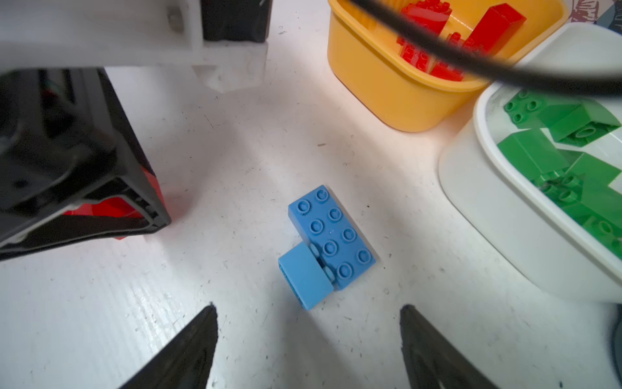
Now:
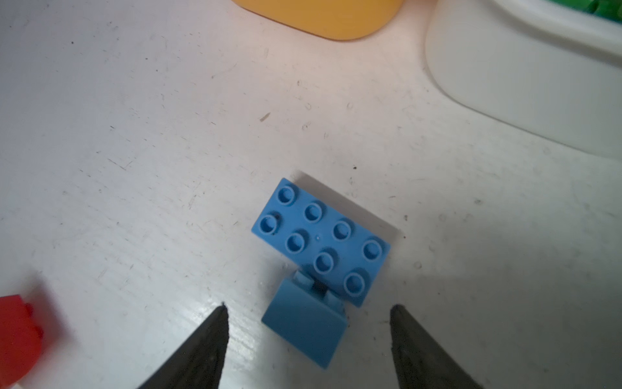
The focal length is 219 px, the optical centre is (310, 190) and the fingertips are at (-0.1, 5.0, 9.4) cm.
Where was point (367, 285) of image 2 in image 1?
[352, 277]
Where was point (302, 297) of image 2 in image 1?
[311, 258]
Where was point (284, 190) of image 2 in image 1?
[322, 192]
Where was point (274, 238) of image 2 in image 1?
[303, 217]
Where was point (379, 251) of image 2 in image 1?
[368, 259]
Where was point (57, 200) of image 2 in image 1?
[156, 121]
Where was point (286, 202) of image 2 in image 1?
[320, 199]
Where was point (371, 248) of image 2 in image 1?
[363, 255]
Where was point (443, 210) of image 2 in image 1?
[416, 263]
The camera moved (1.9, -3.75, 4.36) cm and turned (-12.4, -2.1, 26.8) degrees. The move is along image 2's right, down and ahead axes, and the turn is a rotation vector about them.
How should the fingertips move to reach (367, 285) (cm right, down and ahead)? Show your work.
Match in image 1: (352, 277)
Lens distortion: small
Corrected for the turn = (352, 277) rotated by (12.4, 2.1, -26.8) degrees = (381, 200)
Parallax in y = 200 − 285 = -85 px
Pixels from centre = 200 − 190 = 10 px
Depth = (focal length × move down − pixels from centre × move ahead) ÷ parallax = (219 × (-3.75) − 10 × 4.36) ÷ (-85) = (-821.25 − 43.6) ÷ (-85) = -864.85 ÷ (-85) = 10.2 cm
Right of the camera ≈ 2.7 cm
Down from the camera ≈ 4.1 cm
Offset = (right, down, depth) − fingertips = (2.7, 4.1, 10.2) − (-0.1, 5.0, 9.4) = (2.8, -0.9, 0.8) cm
Between the fingers? maybe
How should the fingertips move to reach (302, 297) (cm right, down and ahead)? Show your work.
Match in image 1: (311, 258)
Lens distortion: small
Corrected for the turn = (311, 258) rotated by (12.4, 2.1, -26.8) degrees = (337, 201)
Parallax in y = 201 − 297 = -96 px
Pixels from centre = 201 − 190 = 11 px
Depth = (focal length × move down − pixels from centre × move ahead) ÷ parallax = (219 × (-3.75) − 11 × 4.36) ÷ (-96) = (-821.25 − 47.96) ÷ (-96) = -869.21 ÷ (-96) = 9.1 cm
Right of the camera ≈ -0.3 cm
Down from the camera ≈ 4.1 cm
Offset = (right, down, depth) − fingertips = (-0.3, 4.1, 9.1) − (-0.1, 5.0, 9.4) = (-0.2, -0.9, -0.3) cm
Between the fingers? maybe
